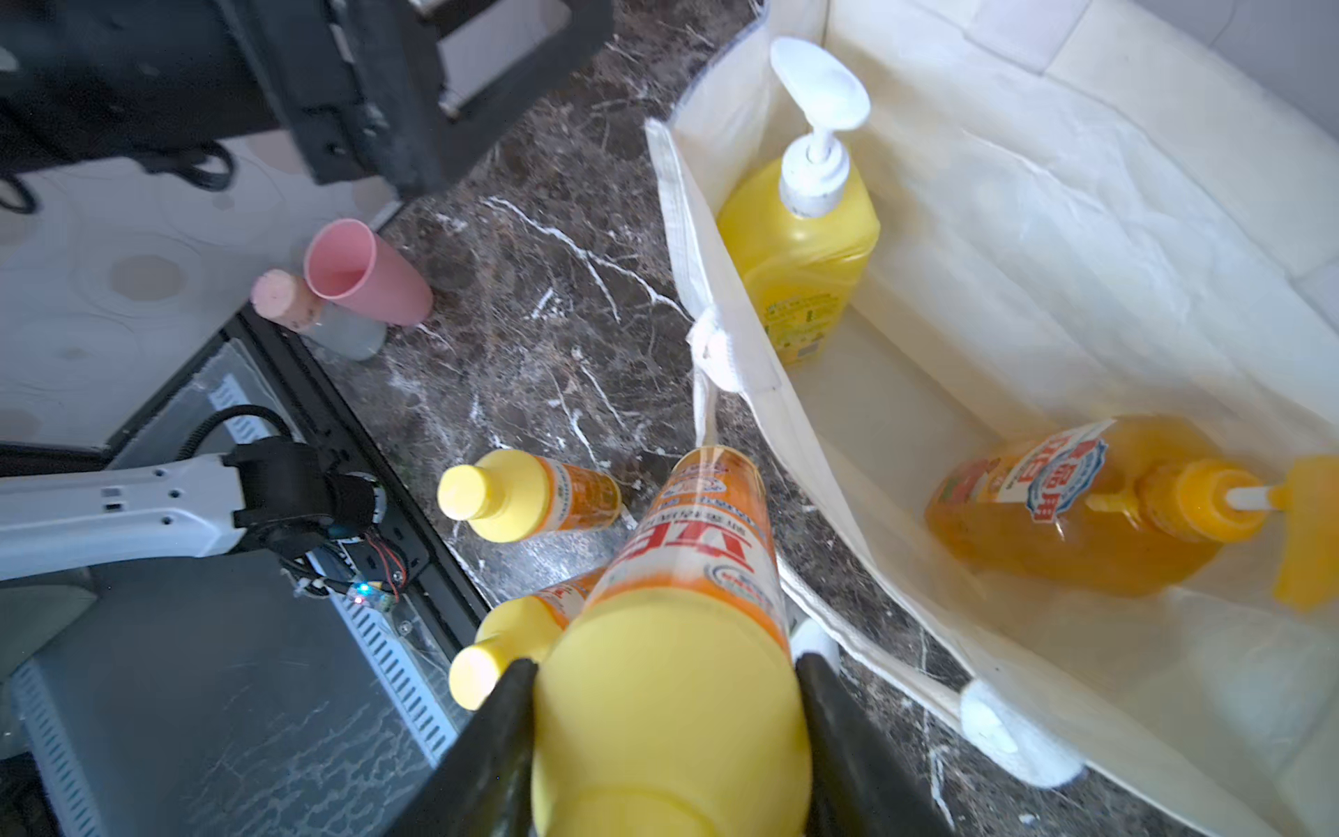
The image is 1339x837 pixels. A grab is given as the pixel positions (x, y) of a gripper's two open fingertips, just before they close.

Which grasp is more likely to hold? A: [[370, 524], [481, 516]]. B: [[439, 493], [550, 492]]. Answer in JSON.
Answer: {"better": "B", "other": "finger_hits_object"}

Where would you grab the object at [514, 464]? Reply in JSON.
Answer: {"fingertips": [[446, 534], [540, 451]]}

